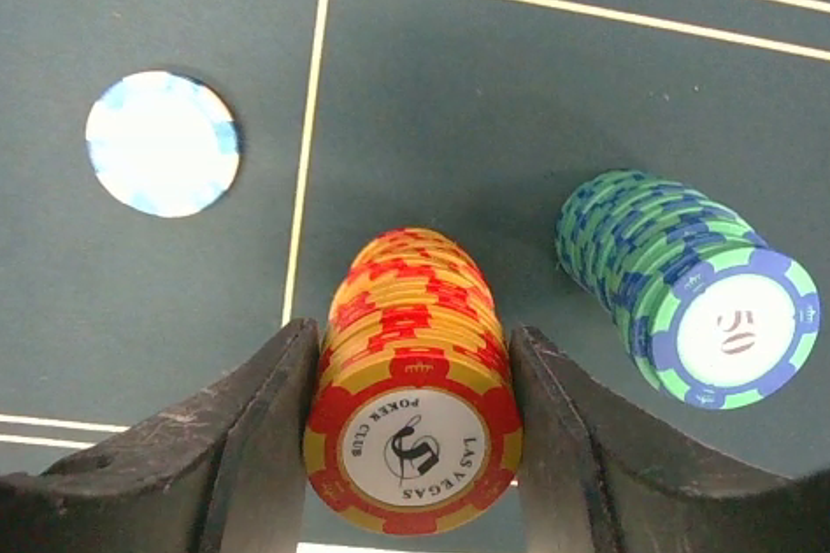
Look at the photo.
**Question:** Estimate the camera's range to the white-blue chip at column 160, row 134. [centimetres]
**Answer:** The depth is 18.8 centimetres.

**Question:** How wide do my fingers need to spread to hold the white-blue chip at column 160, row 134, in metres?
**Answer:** Probably around 0.041 metres.

